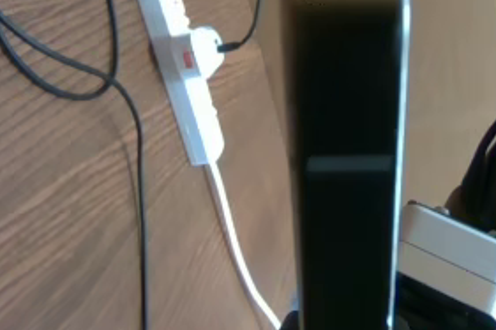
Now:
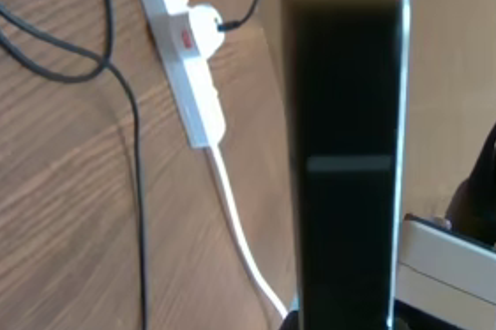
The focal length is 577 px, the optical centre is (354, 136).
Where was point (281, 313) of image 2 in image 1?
[276, 327]
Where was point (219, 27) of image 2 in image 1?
[219, 48]
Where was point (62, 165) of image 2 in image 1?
[69, 178]
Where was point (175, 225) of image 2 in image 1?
[175, 239]
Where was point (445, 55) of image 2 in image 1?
[438, 76]
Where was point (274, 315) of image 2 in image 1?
[269, 329]
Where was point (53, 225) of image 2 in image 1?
[60, 236]
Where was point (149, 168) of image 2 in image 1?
[150, 184]
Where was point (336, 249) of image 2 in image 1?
on the gripper
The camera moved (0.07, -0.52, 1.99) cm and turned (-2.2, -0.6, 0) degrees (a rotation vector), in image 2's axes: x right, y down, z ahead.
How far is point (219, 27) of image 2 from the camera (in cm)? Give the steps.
In image 1: (219, 48)
Lens distortion: small
Without the rotation = (219, 48) rotated by (2.2, 0.6, 0) degrees = (224, 25)
Disparity in x = 224 − 219 = 5 px, too small to triangulate
Depth ≈ 60.1 cm
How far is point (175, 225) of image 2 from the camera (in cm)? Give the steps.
In image 1: (175, 239)
Lens distortion: small
Without the rotation = (175, 239) rotated by (2.2, 0.6, 0) degrees = (183, 216)
Disparity in y = 216 − 225 = -9 px, too small to triangulate
Depth ≈ 57.3 cm
